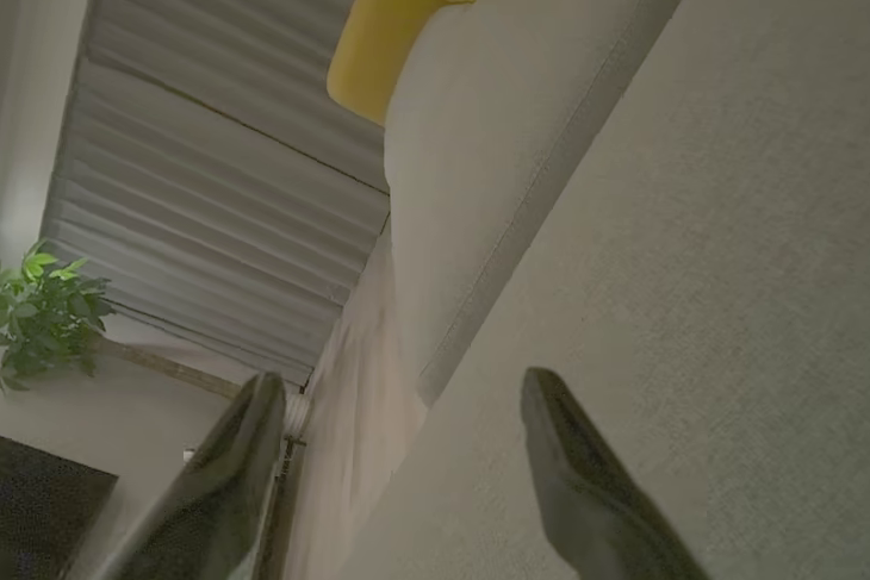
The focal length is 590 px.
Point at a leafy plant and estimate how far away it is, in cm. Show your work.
Pixel: (45, 305)
Endpoints: (21, 390), (59, 266)
Size in the image = √((59 − 21)² + (390 − 266)²) = 130 px
Real size ≈ 74.8 cm
Distance from the camera = focal length × real size / size in the image = 590 × 74.8 / 130 = 339.5 cm
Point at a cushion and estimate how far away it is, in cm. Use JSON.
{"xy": [522, 64], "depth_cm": 70.6}
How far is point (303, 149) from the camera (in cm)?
372.3
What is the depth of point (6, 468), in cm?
271.7
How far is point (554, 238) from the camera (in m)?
0.39
